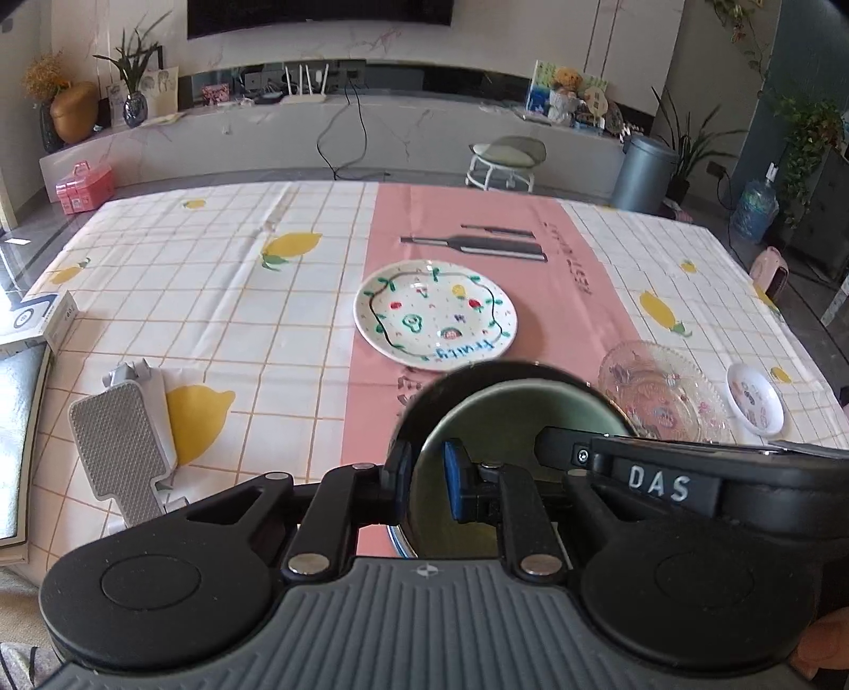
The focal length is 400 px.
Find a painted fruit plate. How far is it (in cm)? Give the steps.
Pixel: (429, 315)
Endpoints: (354, 304), (515, 327)
Apparent size = √((515 - 354)² + (327 - 304)²) = 163 px
Physical size ≈ 14.4 cm
Distance = focal length × physical size / apparent size = 400 × 14.4 / 163 = 35.3 cm
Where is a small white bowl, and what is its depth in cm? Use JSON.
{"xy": [753, 396], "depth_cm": 33.2}
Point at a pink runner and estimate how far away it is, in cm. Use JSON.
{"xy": [570, 312], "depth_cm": 39.3}
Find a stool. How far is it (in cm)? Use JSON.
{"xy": [514, 156], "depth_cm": 136.0}
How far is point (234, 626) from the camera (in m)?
0.042
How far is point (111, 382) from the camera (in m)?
0.236
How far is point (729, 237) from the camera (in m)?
1.789
